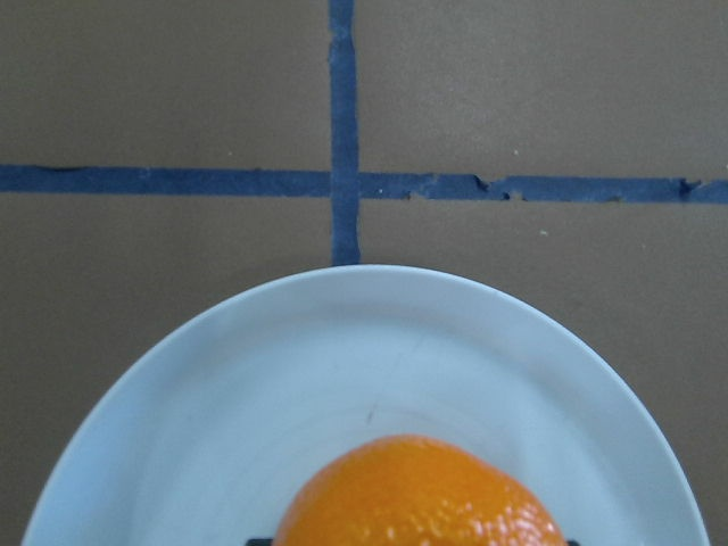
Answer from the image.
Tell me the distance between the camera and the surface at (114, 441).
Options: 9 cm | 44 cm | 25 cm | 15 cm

15 cm

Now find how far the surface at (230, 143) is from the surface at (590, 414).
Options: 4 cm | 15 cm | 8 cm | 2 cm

15 cm

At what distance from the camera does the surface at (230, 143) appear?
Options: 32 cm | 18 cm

18 cm

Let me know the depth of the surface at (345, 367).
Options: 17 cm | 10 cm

17 cm

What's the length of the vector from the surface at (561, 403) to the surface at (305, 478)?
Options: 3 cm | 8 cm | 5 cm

8 cm

